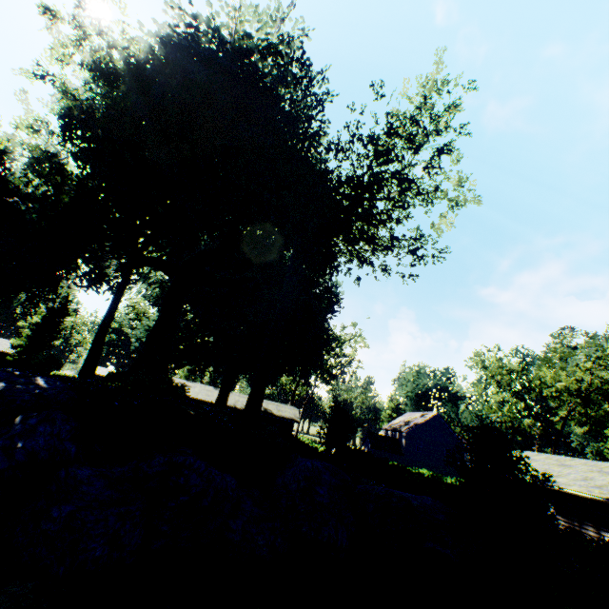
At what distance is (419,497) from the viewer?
10.3m

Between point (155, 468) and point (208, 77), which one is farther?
point (208, 77)

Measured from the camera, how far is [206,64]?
60.0 ft

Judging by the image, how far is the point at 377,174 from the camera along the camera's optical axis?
1397 centimetres

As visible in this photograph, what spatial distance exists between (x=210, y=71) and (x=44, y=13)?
8294 mm

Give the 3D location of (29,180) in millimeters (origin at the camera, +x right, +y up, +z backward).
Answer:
(-25483, 11527, -28266)

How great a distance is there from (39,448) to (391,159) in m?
17.3

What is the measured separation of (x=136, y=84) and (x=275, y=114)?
9.14 m

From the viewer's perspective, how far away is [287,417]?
150 feet

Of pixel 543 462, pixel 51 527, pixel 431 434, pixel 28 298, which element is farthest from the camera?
pixel 431 434

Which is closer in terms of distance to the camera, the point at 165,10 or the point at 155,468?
the point at 155,468

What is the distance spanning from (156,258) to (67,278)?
22.5m

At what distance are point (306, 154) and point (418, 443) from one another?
2287 inches

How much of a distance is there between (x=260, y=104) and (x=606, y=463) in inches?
1298

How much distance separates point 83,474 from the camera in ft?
24.1

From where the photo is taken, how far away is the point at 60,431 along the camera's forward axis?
8.20m

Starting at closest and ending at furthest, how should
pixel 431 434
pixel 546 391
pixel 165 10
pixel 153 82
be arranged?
pixel 165 10 → pixel 153 82 → pixel 546 391 → pixel 431 434

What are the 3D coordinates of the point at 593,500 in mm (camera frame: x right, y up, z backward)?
(16568, -11218, -17469)

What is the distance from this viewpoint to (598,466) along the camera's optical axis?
21109 mm

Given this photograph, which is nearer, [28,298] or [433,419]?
[28,298]

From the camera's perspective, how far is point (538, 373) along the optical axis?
39.3m

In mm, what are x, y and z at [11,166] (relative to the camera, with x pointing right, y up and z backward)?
(-33873, 16028, -35250)

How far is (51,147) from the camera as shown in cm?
2692
